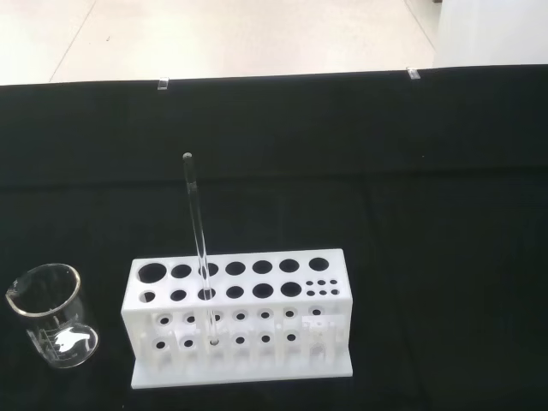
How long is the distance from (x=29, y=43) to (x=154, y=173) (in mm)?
2602

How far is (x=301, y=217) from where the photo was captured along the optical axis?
740mm

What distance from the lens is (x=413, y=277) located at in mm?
653

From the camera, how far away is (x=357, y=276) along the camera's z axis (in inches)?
25.79

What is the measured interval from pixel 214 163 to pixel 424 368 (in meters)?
0.453

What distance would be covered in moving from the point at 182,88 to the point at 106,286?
508 mm

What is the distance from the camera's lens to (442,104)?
3.191 ft

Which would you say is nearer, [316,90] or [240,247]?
[240,247]

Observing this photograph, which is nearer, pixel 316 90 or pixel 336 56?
pixel 316 90

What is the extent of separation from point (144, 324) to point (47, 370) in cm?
12.3

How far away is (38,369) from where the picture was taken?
1.839 feet

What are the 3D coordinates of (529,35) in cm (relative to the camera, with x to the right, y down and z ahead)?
(59.3, -40.1, 123.9)

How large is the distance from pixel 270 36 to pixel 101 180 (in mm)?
2389

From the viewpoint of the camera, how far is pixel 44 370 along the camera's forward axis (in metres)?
0.559

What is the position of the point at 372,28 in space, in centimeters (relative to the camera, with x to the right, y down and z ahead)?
(55.8, -103.3, 305.8)

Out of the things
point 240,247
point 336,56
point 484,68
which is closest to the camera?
point 240,247

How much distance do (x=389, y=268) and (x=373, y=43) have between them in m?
2.483

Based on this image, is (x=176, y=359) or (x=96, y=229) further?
(x=96, y=229)

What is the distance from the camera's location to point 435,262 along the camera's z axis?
26.48 inches

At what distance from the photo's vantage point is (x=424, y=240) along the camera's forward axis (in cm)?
70.4

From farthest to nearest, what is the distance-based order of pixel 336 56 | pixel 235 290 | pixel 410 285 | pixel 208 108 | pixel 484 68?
1. pixel 336 56
2. pixel 484 68
3. pixel 208 108
4. pixel 410 285
5. pixel 235 290

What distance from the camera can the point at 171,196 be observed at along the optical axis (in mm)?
778

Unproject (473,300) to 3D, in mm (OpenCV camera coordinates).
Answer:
(234, 112, 626)
